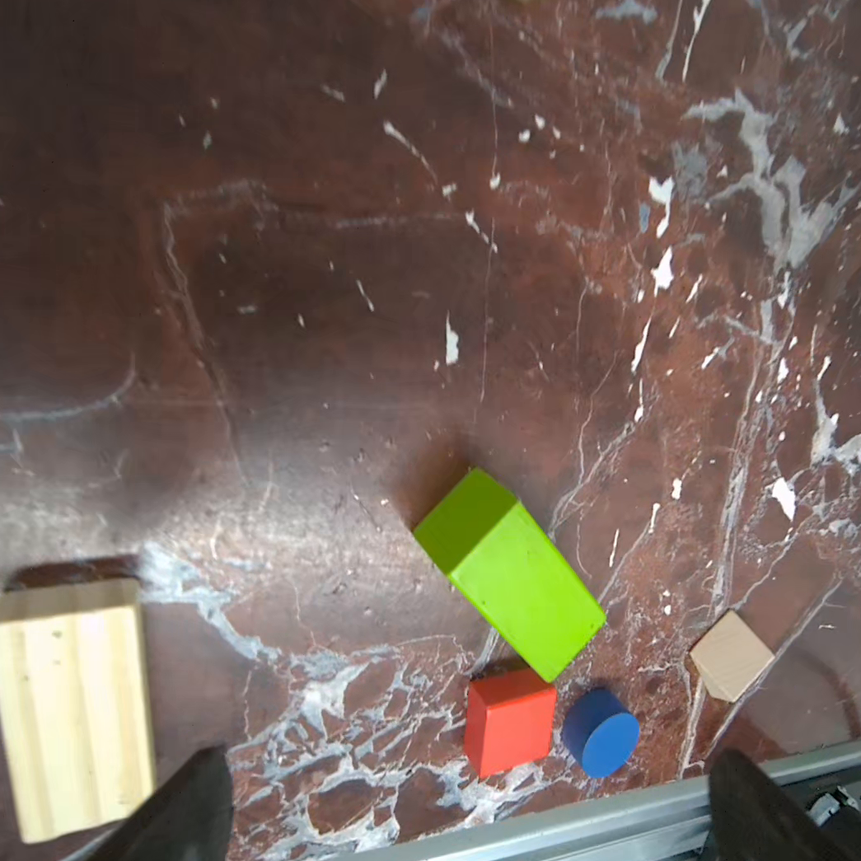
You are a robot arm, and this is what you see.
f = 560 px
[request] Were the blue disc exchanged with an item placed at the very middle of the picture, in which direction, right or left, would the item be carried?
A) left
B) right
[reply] B)
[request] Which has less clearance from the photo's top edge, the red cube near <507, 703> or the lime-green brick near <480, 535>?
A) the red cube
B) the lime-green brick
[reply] B)
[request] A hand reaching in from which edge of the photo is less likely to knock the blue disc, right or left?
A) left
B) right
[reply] A)
